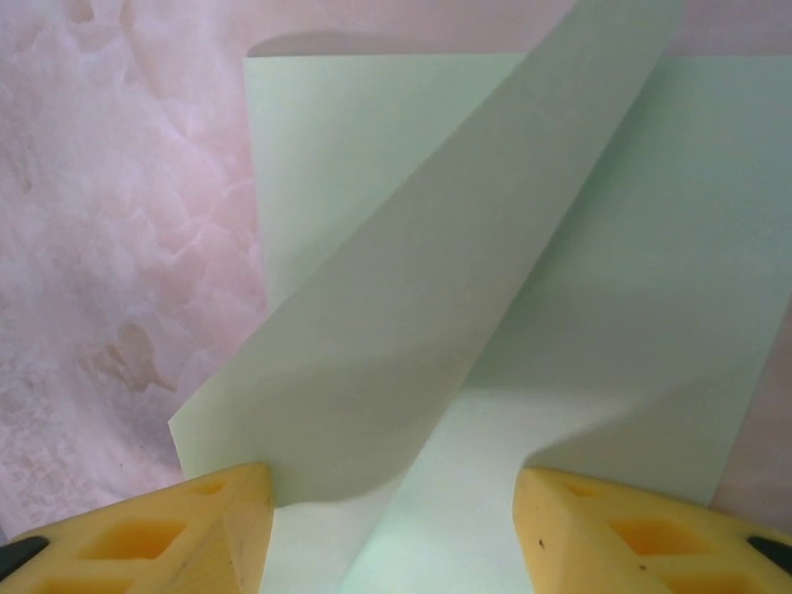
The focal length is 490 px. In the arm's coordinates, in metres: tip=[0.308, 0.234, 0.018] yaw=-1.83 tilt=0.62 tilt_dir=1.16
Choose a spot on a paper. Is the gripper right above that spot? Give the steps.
Paper: pixel (620, 285)
Spot straight below the gripper: (421, 463)
Gap right in the picture ≈ 0.031 m
Gap up in the picture ≈ 0.043 m
Picture right, in the arm's axes = (cos(yaw), sin(yaw)) = (cos(-1.83), sin(-1.83)) = (-0.256, -0.967)
Picture up, in the arm's axes = (-sin(yaw), cos(yaw)) = (0.967, -0.256)
Move = gap right × picture right + gap up × picture up = 0.031 × (-0.256, -0.967) + 0.043 × (0.967, -0.256) = (0.034, -0.041) m
New position = tip + move = (0.308, 0.234) + (0.034, -0.041) = (0.342, 0.193) m
Length of the move = √(0.034² + (-0.041)²) = 0.053 m
Lined up (within 0.02 m)? 0.053 ≥ 0.02, so no
